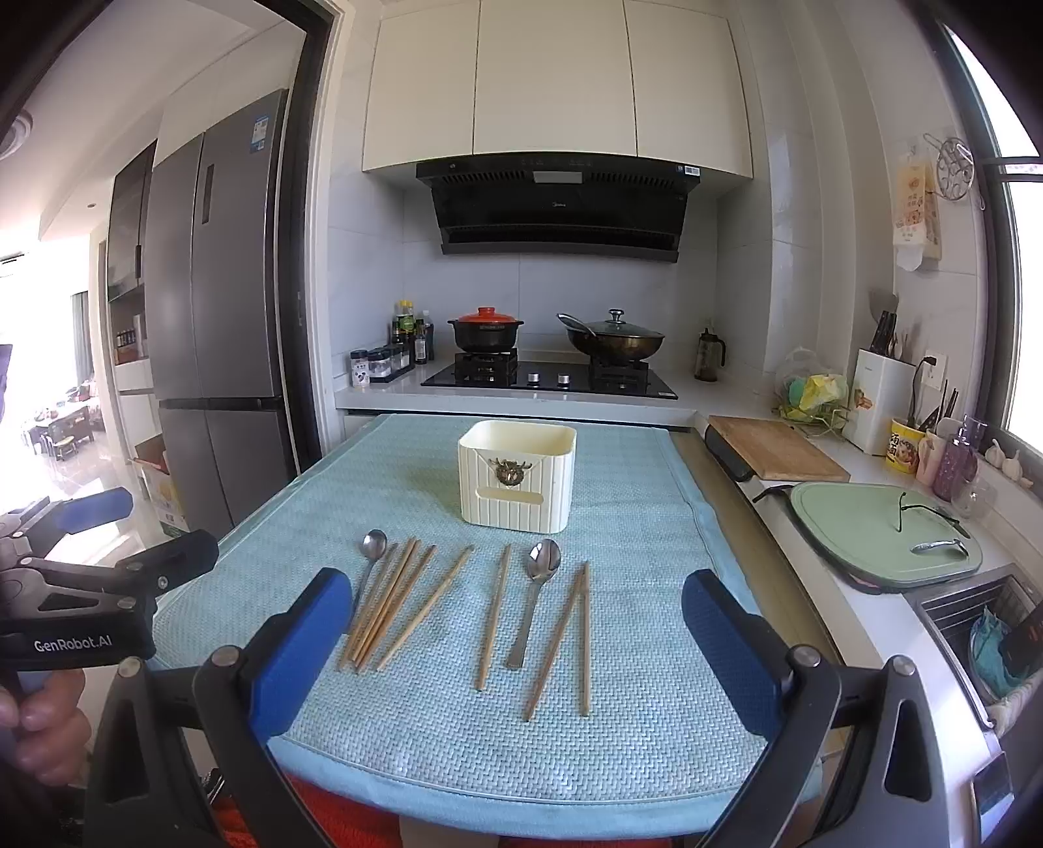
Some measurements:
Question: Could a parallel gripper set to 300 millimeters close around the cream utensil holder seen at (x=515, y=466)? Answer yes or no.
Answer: yes

